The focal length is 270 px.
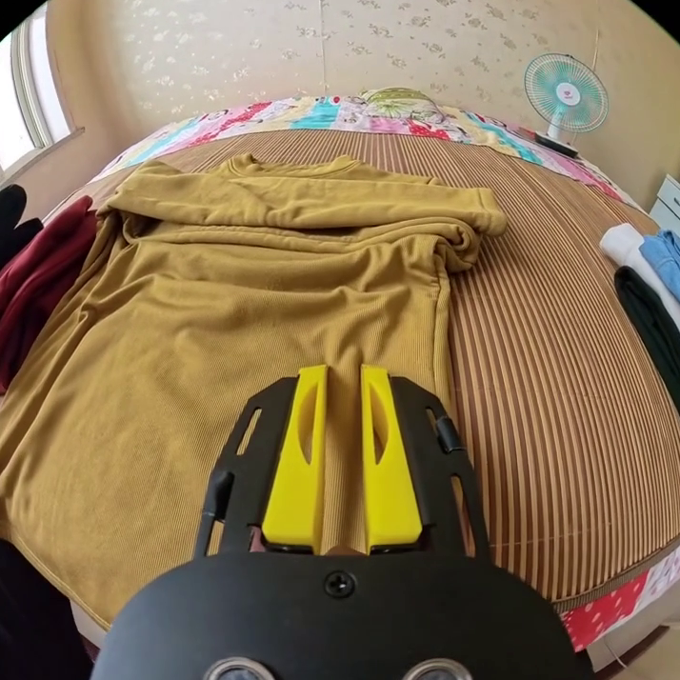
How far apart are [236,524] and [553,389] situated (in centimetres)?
21.7

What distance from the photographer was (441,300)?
0.198 meters

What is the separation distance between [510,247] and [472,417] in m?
0.224

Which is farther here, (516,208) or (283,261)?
(516,208)

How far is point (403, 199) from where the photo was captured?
10.82 inches

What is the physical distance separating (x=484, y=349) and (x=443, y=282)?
2.46 inches

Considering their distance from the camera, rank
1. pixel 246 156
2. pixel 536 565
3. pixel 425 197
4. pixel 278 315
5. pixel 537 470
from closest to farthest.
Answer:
pixel 536 565, pixel 537 470, pixel 278 315, pixel 425 197, pixel 246 156

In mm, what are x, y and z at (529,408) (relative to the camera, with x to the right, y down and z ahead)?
(131, 43, 154)

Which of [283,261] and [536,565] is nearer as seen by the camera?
[536,565]

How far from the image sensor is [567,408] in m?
0.152

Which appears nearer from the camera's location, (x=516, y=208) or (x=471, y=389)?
(x=471, y=389)

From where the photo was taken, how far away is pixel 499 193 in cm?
36.6

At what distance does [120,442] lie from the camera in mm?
131

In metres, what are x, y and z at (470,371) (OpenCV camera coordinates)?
(0.091, 0.020, 0.172)

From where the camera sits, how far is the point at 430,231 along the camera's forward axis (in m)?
0.217

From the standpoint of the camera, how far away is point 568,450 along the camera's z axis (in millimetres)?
133

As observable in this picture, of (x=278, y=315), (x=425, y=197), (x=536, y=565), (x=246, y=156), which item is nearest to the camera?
(x=536, y=565)

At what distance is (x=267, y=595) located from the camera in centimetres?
3.5

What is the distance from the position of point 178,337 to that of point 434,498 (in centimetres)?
19.6

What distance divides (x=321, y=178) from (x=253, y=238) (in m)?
0.185

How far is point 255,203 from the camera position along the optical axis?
0.260 meters

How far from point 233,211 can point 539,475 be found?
1.149ft

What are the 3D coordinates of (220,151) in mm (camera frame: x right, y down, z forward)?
(-275, -451, 518)
